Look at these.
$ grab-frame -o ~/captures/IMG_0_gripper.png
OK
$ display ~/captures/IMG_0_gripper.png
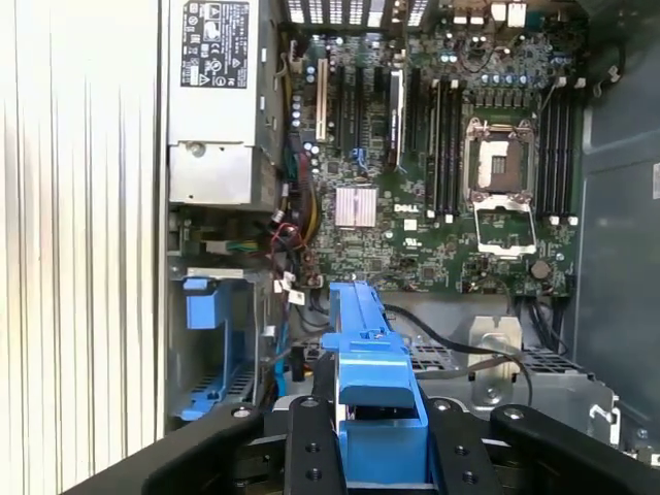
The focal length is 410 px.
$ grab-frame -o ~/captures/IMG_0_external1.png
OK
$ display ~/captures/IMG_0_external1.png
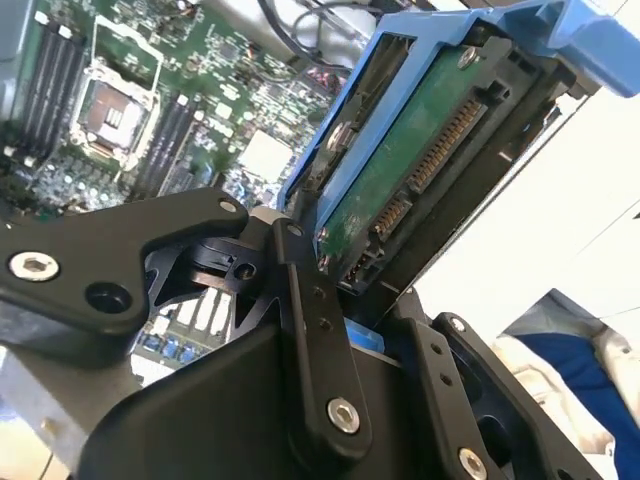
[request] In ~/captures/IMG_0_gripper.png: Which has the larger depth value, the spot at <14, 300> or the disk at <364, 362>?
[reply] The spot at <14, 300>.
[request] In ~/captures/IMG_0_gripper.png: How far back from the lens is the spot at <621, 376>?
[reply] 37.1 cm.
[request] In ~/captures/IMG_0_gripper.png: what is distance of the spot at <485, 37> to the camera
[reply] 43.7 cm.
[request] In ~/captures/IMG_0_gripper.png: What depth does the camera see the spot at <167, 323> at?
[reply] 32.3 cm.
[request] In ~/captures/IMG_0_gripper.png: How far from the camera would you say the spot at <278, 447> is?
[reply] 9.5 cm.
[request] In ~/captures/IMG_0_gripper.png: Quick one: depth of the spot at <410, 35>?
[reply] 43.9 cm.
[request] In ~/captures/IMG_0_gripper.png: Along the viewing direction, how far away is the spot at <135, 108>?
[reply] 46.9 cm.
